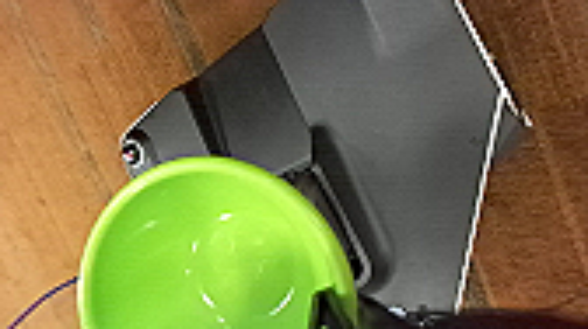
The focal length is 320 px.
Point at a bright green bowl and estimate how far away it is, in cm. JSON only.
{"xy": [211, 253], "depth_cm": 16.2}
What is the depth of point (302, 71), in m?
0.44
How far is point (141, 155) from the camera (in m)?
0.62
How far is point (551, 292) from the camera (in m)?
0.64
